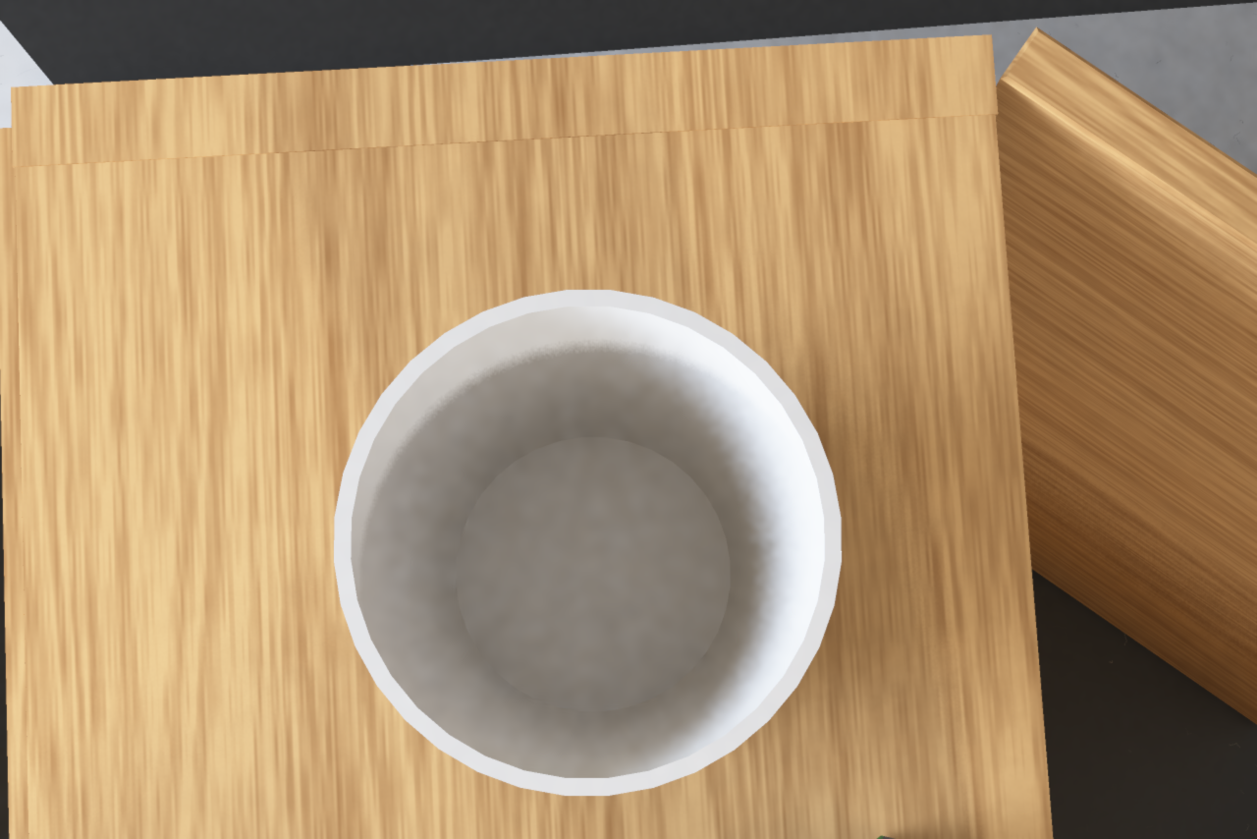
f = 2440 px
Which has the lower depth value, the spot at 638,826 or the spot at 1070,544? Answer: the spot at 638,826
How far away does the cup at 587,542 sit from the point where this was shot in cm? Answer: around 50.3cm
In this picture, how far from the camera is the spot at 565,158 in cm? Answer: around 51.9cm
